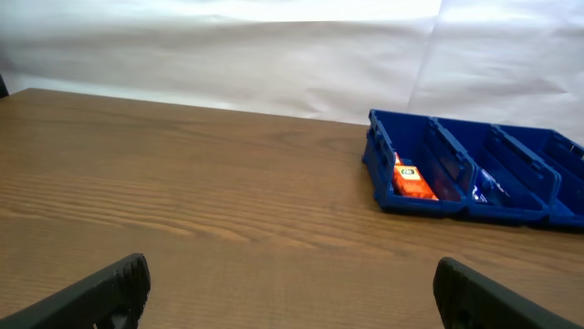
distance from camera to the white sheet seen at (228, 55) in m?

approximately 0.558 meters

What is the depth value of the tray seen at (411, 206) in m?

approximately 0.364 meters

If I'm looking through this camera, how far away is the spot at pixel (192, 277) in m?

approximately 0.278 meters

From where this photo was taken, how far away is the orange candies seen at (412, 181) in m?

approximately 0.387 meters

What depth would a depth sensor at the camera report for the spot at pixel (144, 301) in m?

approximately 0.100 meters

Work out how far the spot at pixel (50, 177) is from the camera's viewpoint. Use m.

approximately 0.381 meters

How far does the camera sit from the spot at pixel (77, 295) in m?

approximately 0.071 meters

